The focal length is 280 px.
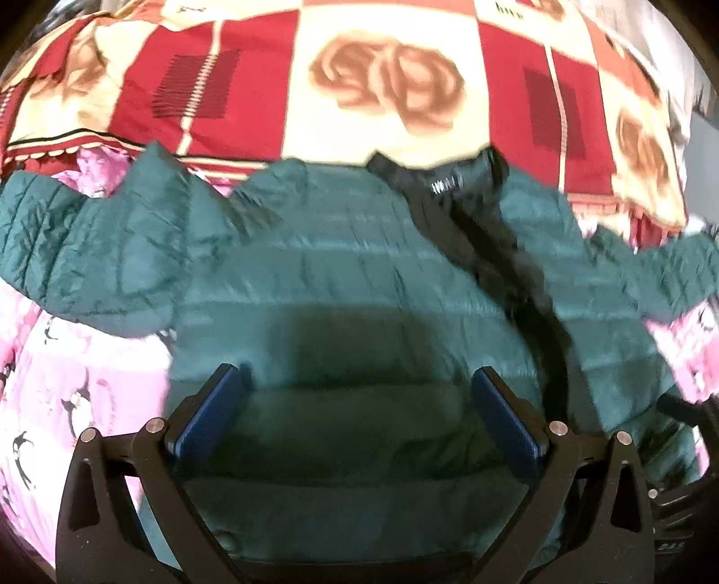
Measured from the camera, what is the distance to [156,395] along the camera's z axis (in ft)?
0.405

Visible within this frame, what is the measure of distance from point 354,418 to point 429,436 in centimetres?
3.5

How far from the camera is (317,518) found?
8.4 cm

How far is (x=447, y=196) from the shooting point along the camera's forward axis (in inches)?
11.00

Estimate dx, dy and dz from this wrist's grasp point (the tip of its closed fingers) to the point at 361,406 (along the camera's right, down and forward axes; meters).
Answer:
(0.003, 0.016, -0.011)

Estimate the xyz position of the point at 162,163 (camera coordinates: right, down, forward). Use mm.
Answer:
(-160, -108, 169)

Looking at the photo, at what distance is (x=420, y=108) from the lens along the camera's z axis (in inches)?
11.56

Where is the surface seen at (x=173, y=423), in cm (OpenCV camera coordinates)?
(-5.7, 4.0, 6.6)

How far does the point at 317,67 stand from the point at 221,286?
0.328 metres

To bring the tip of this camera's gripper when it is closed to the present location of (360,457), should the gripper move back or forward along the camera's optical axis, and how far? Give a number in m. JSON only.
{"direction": "back", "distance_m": 0.027}

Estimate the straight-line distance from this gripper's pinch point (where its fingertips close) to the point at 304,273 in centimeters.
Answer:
7.0

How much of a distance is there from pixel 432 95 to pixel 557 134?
0.211 m

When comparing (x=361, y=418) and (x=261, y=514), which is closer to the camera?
(x=261, y=514)

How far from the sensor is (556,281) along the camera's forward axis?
20.8 cm

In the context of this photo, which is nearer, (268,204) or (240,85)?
(268,204)

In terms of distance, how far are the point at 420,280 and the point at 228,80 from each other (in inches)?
14.86

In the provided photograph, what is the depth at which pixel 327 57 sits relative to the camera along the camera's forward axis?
0.273 meters

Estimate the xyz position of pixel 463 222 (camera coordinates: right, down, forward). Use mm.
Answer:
(104, -70, 247)

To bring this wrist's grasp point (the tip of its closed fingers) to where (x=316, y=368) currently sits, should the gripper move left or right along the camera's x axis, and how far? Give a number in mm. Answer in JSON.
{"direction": "left", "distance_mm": 19}

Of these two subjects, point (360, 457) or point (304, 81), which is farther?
point (304, 81)

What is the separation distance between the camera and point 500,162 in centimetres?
29.2

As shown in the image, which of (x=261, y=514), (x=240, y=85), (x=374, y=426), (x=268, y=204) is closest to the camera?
(x=261, y=514)

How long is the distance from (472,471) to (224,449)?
110 mm

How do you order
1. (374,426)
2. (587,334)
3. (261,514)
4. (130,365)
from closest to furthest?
(261,514)
(374,426)
(130,365)
(587,334)

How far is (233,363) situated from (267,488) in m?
0.062

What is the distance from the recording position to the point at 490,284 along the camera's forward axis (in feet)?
0.602

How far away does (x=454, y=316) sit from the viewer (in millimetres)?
162
